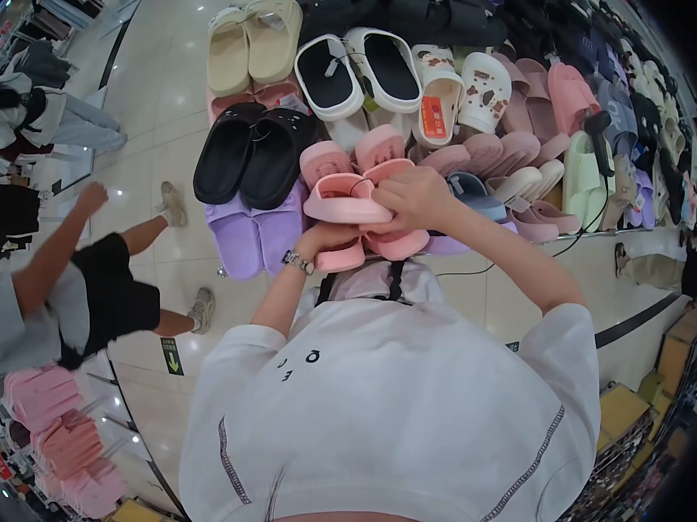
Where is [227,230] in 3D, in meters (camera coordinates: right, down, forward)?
(-0.233, -0.059, 0.480)

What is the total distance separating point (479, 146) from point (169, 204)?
4.814ft

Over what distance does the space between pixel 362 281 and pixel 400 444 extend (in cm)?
33.0

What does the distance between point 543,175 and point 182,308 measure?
1.62 metres

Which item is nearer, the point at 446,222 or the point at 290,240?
the point at 446,222

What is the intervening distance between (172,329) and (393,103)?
4.387 feet

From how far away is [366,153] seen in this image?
0.39m

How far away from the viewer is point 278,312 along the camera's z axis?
0.38 m

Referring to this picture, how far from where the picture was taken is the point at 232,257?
1.605 ft

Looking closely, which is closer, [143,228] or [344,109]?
[344,109]

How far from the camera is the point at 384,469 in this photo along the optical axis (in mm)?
131

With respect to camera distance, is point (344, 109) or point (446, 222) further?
point (344, 109)

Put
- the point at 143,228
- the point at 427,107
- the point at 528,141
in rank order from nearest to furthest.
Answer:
the point at 528,141, the point at 427,107, the point at 143,228

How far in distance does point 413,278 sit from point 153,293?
994 millimetres

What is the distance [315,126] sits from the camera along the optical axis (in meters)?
0.47

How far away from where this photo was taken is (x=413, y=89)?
0.39 metres

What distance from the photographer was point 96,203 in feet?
1.62

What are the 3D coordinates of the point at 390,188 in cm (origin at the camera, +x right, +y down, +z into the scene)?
(4.9, -8.3, 29.5)

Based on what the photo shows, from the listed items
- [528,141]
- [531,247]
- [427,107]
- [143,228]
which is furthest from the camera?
[143,228]

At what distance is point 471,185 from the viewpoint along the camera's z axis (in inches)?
21.19

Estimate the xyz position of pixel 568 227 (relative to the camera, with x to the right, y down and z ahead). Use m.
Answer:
(0.544, -0.080, 0.485)

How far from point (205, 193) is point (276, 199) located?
0.407ft

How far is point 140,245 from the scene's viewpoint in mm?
961
